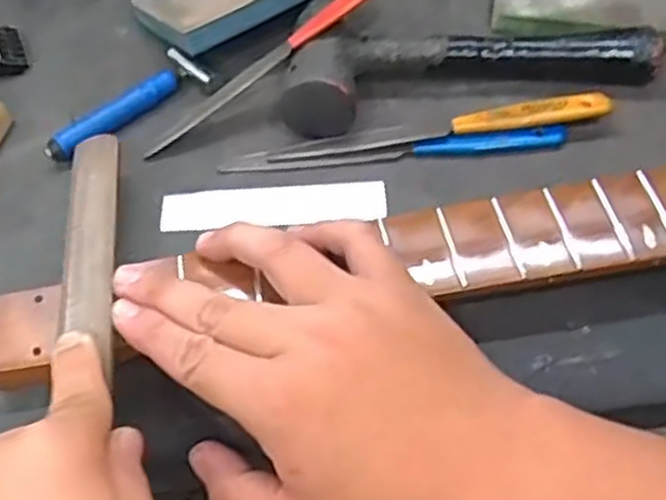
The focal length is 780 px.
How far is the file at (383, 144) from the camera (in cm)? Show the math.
Edges: (220, 171), (609, 112)
Actual size ≈ 21.6 cm
Size in pixels = √((609 - 220)² + (171 - 112)²) = 393 px
Distance = focal length × actual size / size in pixels = 780 × 21.6 / 393 = 42.9 cm
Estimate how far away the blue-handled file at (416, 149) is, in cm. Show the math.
Edges: (219, 168), (568, 135)
Actual size ≈ 19.3 cm
Size in pixels = √((568 - 219)² + (168 - 135)²) = 351 px
Distance = focal length × actual size / size in pixels = 780 × 19.3 / 351 = 42.9 cm
